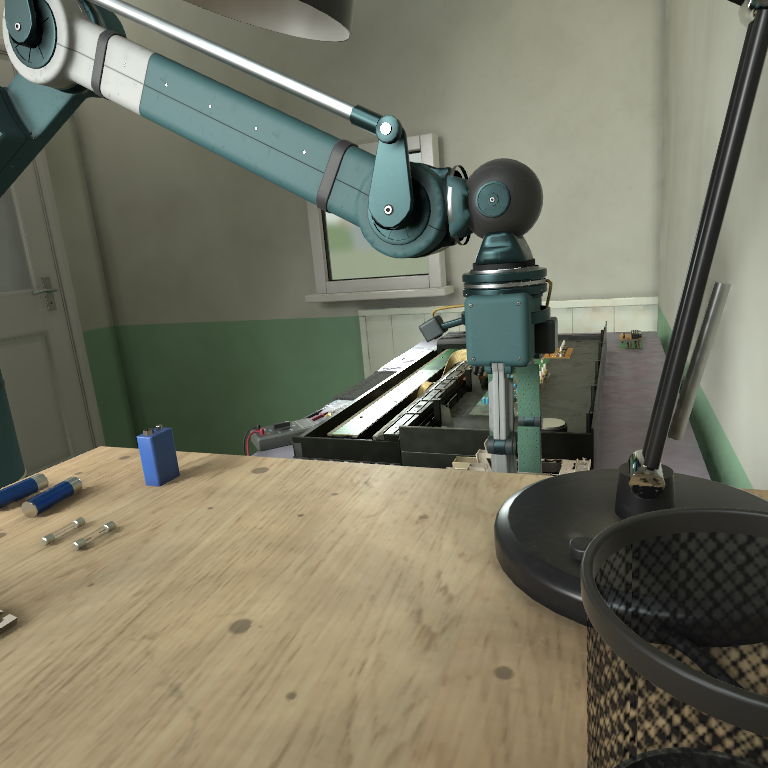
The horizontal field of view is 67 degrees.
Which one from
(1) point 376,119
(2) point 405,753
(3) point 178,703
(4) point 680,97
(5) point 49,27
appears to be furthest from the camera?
(4) point 680,97

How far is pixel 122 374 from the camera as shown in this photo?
10.196ft

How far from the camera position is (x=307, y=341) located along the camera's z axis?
264.3cm

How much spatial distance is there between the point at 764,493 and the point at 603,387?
880mm

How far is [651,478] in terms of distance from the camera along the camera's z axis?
0.306 metres

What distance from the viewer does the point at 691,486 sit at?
0.362m

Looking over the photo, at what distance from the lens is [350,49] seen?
2.251 meters

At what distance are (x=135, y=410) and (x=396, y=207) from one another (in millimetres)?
2926

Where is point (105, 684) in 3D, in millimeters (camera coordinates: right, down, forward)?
(-126, 136, 261)

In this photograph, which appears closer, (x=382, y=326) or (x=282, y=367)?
(x=382, y=326)

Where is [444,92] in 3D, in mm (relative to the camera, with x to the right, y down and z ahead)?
(227, -1095, 2163)

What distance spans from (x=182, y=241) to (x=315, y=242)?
762 mm

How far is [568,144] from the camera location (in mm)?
2053

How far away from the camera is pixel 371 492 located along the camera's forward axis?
44.1cm

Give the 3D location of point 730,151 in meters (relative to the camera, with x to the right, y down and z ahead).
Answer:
(0.157, -0.106, 0.262)

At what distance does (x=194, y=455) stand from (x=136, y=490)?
82 mm

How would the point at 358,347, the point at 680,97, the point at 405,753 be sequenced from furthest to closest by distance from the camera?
the point at 358,347, the point at 680,97, the point at 405,753

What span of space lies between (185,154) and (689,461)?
254.3 centimetres

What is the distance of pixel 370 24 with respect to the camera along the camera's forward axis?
86.63 inches

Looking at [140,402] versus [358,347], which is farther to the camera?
[140,402]

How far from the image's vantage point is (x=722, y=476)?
0.789m

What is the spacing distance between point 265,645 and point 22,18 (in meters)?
0.820
